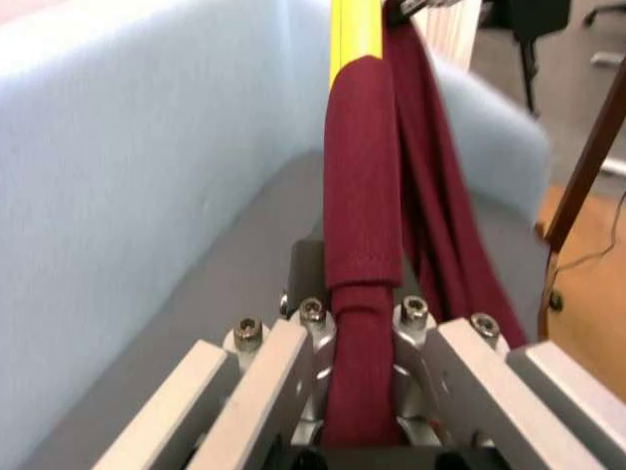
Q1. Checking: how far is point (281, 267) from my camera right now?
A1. Approx. 62.2cm.

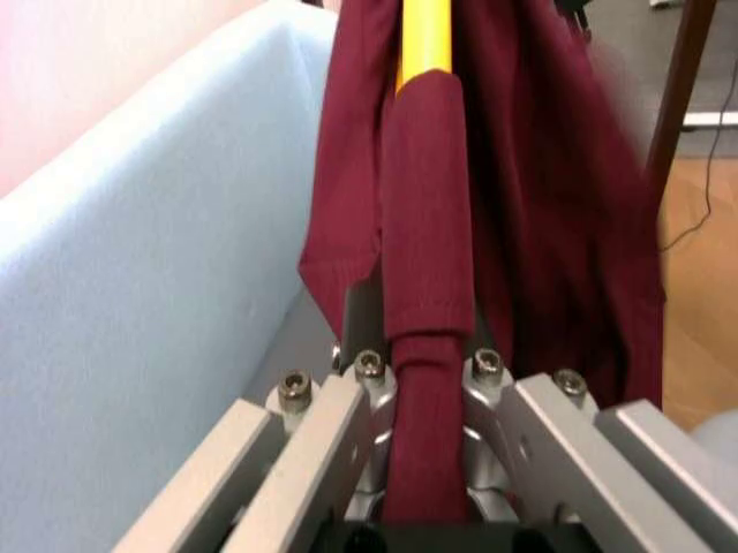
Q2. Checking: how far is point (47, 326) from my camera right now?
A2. Approx. 42.6cm.

